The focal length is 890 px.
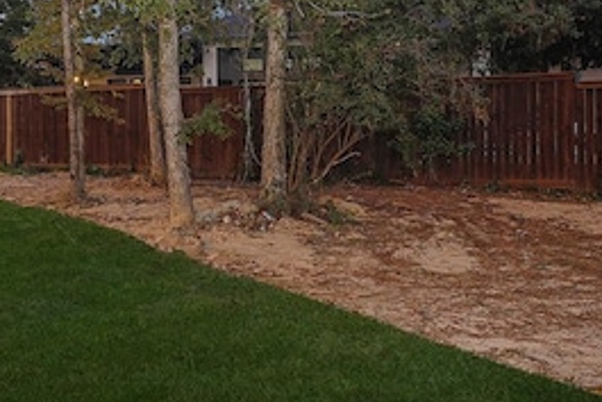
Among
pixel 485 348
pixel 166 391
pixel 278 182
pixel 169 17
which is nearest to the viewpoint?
pixel 166 391

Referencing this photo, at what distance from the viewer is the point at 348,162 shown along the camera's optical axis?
43.6ft

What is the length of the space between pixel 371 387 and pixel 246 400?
0.58m

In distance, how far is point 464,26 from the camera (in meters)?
12.4

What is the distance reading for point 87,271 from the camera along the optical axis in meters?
6.53

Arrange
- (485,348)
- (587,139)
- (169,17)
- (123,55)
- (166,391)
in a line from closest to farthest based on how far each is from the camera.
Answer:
(166,391) → (485,348) → (169,17) → (587,139) → (123,55)

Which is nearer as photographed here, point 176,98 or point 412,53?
point 176,98

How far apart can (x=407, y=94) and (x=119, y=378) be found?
8.44m

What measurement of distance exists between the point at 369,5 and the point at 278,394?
7.08 metres

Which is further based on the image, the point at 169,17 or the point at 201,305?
the point at 169,17

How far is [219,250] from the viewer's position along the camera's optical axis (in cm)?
768

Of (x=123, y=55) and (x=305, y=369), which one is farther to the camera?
(x=123, y=55)

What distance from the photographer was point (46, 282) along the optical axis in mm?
6101

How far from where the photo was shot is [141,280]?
20.5ft

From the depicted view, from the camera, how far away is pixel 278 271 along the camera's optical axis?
6.91m

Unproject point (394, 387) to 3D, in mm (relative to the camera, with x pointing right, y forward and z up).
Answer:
(393, 4077, -806)

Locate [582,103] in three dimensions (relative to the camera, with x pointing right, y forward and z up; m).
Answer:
(3.63, 12.15, 1.30)

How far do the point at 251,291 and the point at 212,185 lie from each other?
754cm

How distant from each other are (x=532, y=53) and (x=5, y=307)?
10912mm

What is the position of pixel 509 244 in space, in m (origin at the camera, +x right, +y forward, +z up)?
(1.85, 8.42, -0.37)

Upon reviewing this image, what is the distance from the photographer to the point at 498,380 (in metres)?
4.23

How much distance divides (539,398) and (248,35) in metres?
6.74

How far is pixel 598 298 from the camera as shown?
6.21 metres
